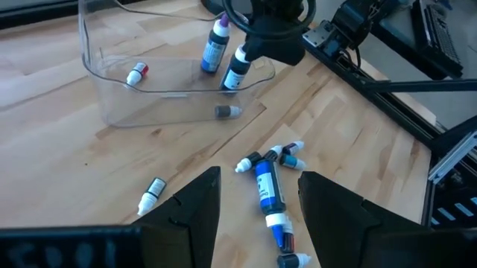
Moving straight along its axis, the tool tip reaches the level of the tray at <112, 88> after 281 millimetres.
Horizontally, the tray at <112, 88> is offset from the gripper to the left.
